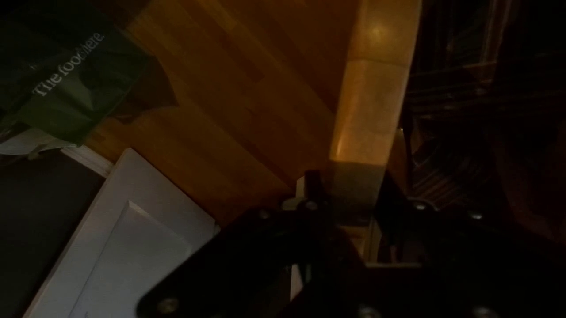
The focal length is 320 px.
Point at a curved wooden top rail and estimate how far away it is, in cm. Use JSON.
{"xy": [386, 25], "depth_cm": 13.0}
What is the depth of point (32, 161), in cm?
112.7
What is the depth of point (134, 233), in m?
1.254
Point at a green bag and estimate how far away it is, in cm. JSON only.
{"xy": [73, 64], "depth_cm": 84.2}
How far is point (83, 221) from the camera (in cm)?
112.1
